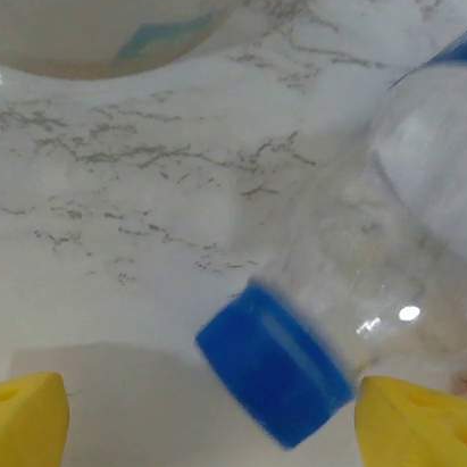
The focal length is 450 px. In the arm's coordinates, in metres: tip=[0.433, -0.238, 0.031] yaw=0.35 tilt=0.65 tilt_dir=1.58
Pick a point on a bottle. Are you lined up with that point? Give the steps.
Bottle: at (427, 249)
Spot straight below the gripper: (196, 383)
Gap right in the image ≈ 0.032 m
Gap up in the image ≈ 0.030 m
Image right, in the arm's axes = (cos(yaw), sin(yaw)) = (cos(0.35), sin(0.35)) = (0.939, 0.343)
Image up, in the arm's axes = (-sin(yaw), cos(yaw)) = (-0.343, 0.939)
Move = gap right * image right + gap up * image up = 0.032 * (0.939, 0.343) + 0.030 * (-0.343, 0.939) = (0.020, 0.039) m
Target = tip + move = (0.433, -0.238) + (0.020, 0.039) = (0.453, -0.199) m
Distance to move = sqrt(0.020^2 + 0.039^2) = 0.044 m
Lined up (within 0.02 m)? 0.044 >= 0.02, so no
